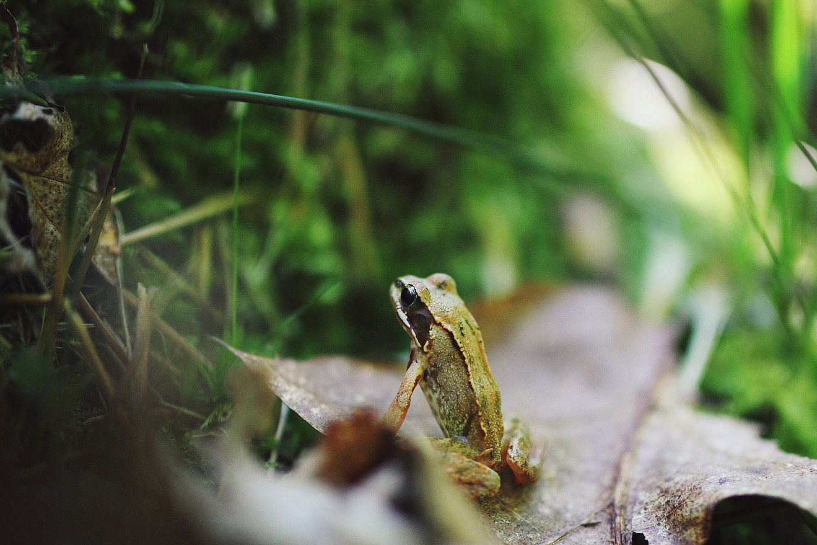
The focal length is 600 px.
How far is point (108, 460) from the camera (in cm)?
7.1
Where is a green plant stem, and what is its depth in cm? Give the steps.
Pixel: (236, 239)
Opposite edges: (234, 345), (240, 112)
Apparent size = √((240 - 234)² + (345 - 112)²) = 233 px
Real size ≈ 3.5 cm
Depth = focal length × real size / apparent size = 600 × 3.5 / 233 = 9.0 cm
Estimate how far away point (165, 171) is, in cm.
11.3
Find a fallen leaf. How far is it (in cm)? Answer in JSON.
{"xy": [601, 460], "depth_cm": 9.9}
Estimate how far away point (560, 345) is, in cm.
13.4
